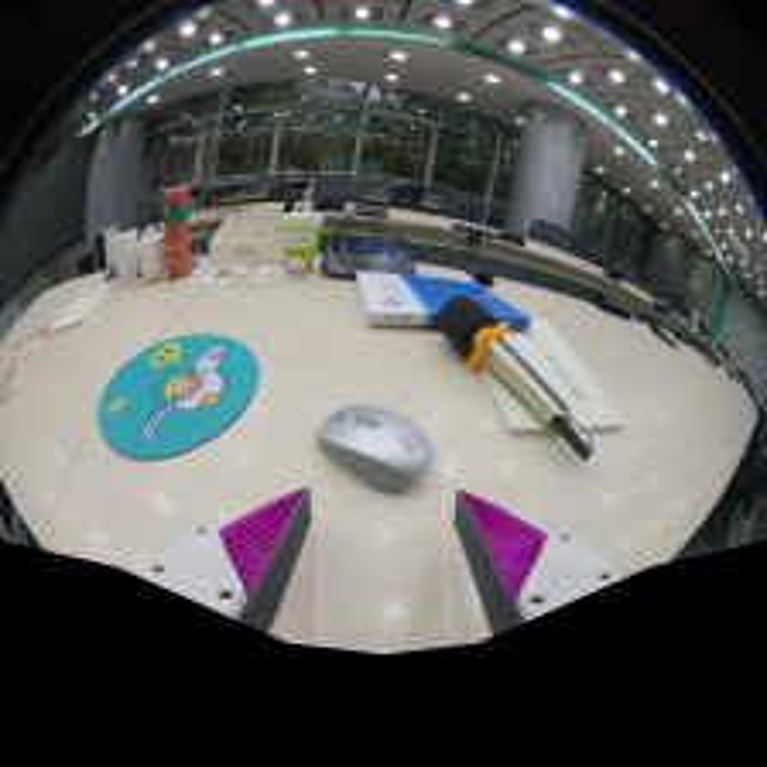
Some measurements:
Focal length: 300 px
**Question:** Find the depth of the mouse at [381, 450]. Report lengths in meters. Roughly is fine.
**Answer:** 0.22 meters

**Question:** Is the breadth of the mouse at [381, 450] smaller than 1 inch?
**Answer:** no

